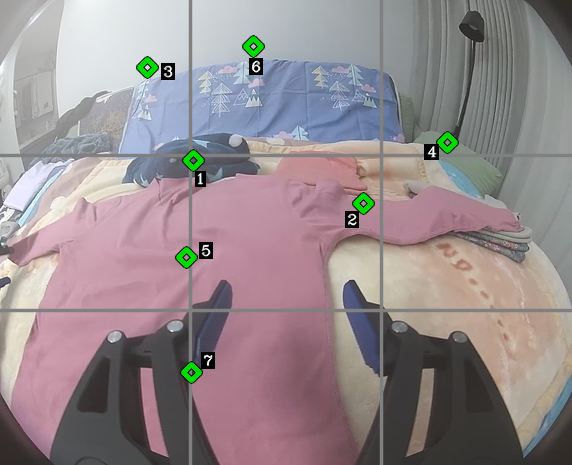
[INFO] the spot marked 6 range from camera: 93.3 cm
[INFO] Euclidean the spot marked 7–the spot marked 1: 39.0 cm
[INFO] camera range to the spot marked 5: 23.9 cm
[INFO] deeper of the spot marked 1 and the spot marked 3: The spot marked 3
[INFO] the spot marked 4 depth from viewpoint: 81.1 cm
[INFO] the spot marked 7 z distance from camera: 5.7 cm
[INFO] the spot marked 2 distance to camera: 33.2 cm
